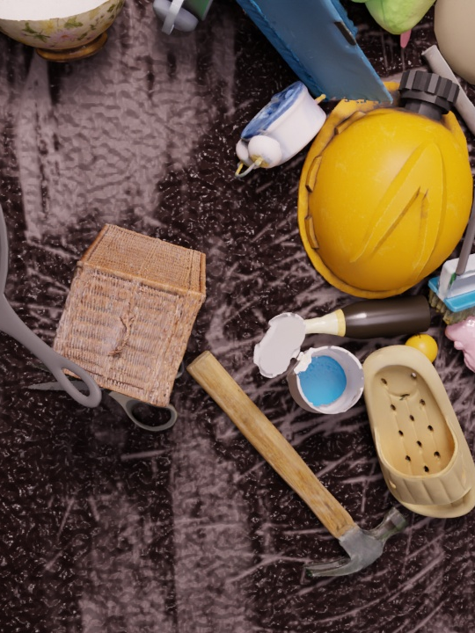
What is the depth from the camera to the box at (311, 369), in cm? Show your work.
Opposite edges: (253, 362), (360, 362)
Physical size parallel to the image plane: about 11.7 cm
Size in pixels = 360 - 253 = 107 px
Focal length: about 810 px
Distance from the camera = focal length * physical size / size in pixels = 810 * 11.7 / 107 = 88.6 cm
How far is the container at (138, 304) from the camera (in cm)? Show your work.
Opposite edges: (157, 237), (106, 389)
Physical size parallel to the image plane: about 15.8 cm
Size in pixels = sqrt((157 - 106)^2 + (389 - 237)^2) = 160 px
Distance from the camera = focal length * physical size / size in pixels = 810 * 15.8 / 160 = 80.0 cm
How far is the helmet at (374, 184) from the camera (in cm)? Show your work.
Opposite edges: (402, 73), (401, 293)
Physical size parallel to the image plane: about 24.4 cm
Size in pixels = sqrt((402 - 401)^2 + (293 - 73)^2) = 220 px
Distance from the camera = focal length * physical size / size in pixels = 810 * 24.4 / 220 = 89.8 cm
